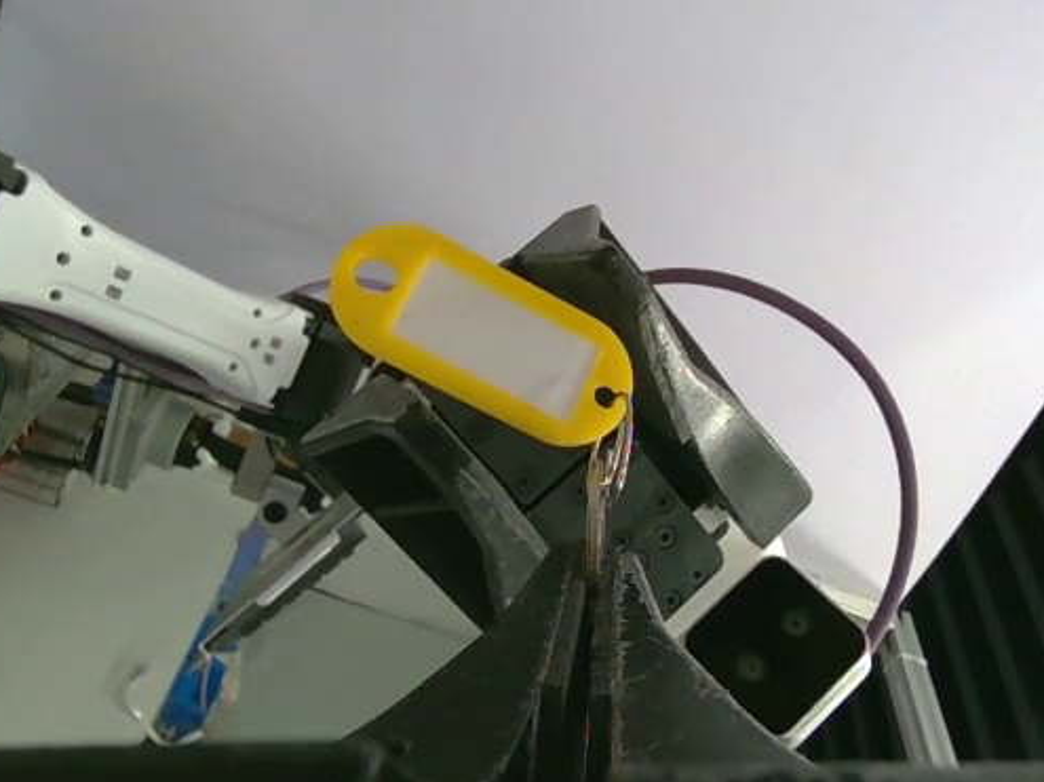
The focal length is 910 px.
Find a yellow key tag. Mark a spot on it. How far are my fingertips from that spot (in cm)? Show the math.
Where the fingertips would meet: at (593, 559), depth ~ 14.8 cm
Yellow key tag: at (462, 323), depth ~ 14.3 cm
Ahead = object depth - fingertip depth = 14.3 - 14.8 = -0.5 cm
Right of the fingertips ~ -2.0 cm
Down from the fingertips ~ -3.8 cm
Straight-line distance = sqrt(ahead**2 + right**2 + down**2) = sqrt((-0.5)**2 + (-2.0)**2 + (-3.8)**2) = 4.3 cm
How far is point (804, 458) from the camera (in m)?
0.869
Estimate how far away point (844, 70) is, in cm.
66.7
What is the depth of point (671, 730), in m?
0.076
